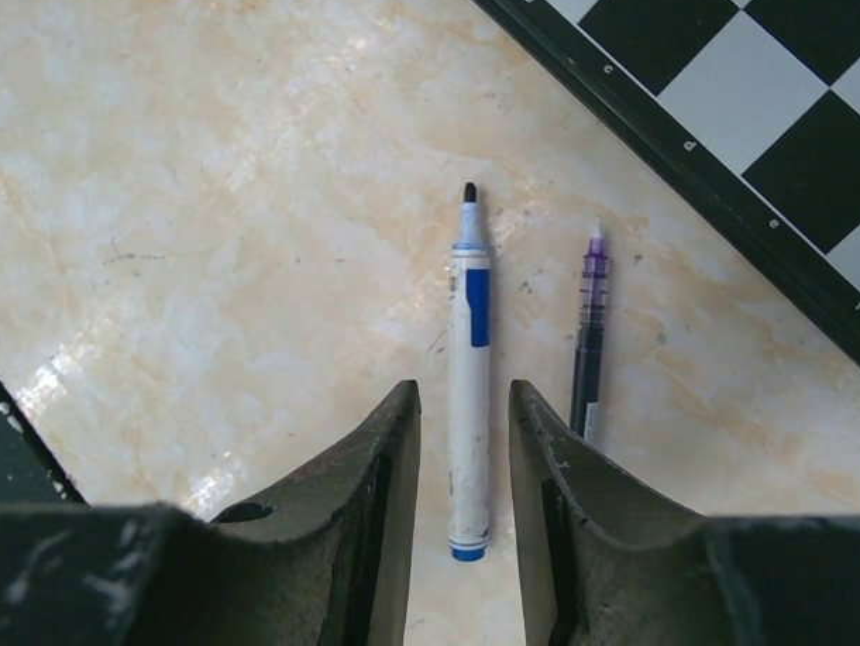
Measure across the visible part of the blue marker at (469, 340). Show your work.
Real span ≈ 13.9 cm
Edges: (468, 560), (470, 184)
Span in pixels = √((470 − 468)² + (560 − 184)²) = 376 px
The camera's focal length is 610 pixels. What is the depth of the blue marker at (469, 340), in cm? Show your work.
Distance from the camera = focal length × real span ÷ span in pixels = 610 × 13.9 ÷ 376 = 22.6 cm
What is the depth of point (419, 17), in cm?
22.8
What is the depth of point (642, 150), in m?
0.195
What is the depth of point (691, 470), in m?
0.218
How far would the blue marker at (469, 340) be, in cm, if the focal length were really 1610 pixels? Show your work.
Distance from the camera = focal length × real span ÷ span in pixels = 1610 × 13.9 ÷ 376 = 59.5 cm
